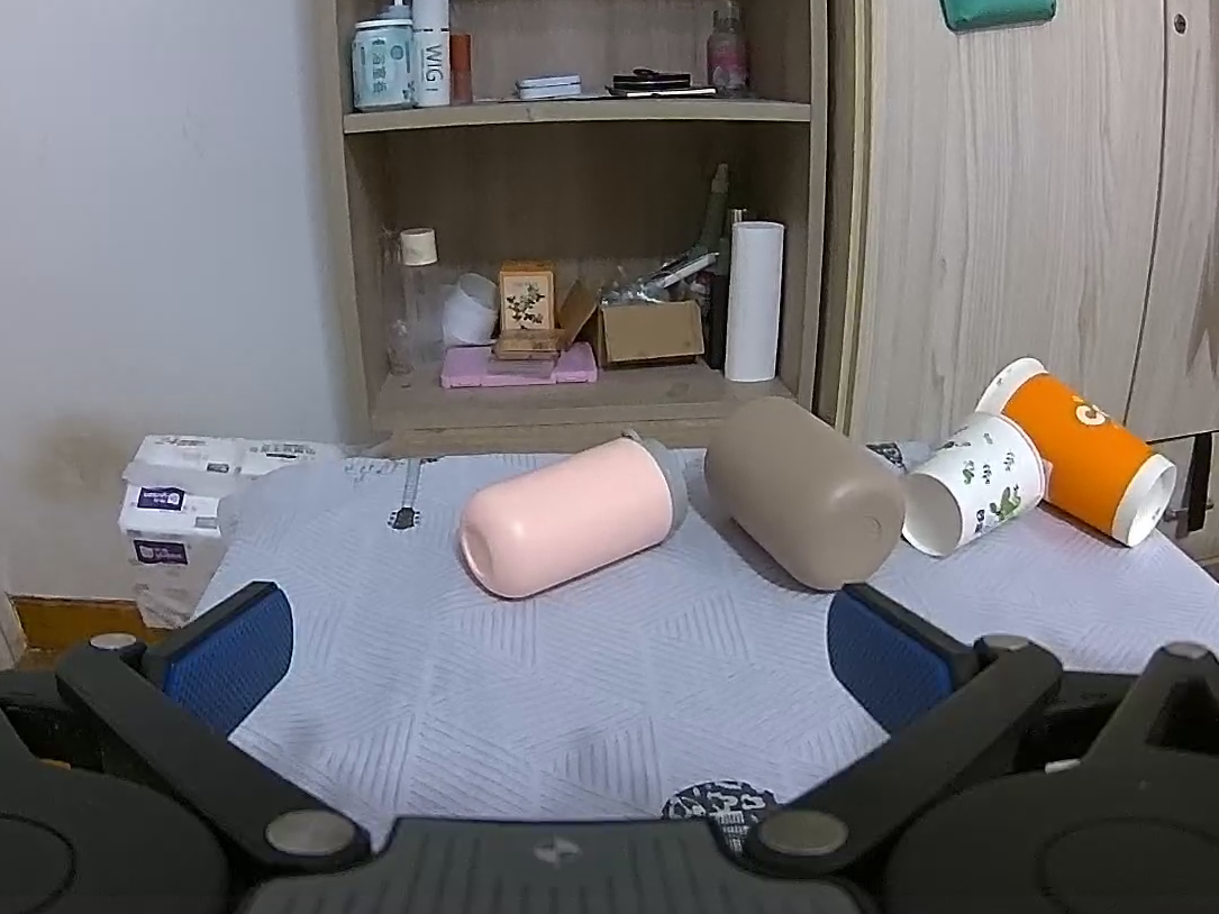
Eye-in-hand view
If the pink cup at 581,514 tows the orange cup at 1111,478 behind it, which way is the pair heading in the image, left or right?
left
To tow the pink cup at 581,514 farther from the orange cup at 1111,478, which way should the robot drag it, right or left?
left
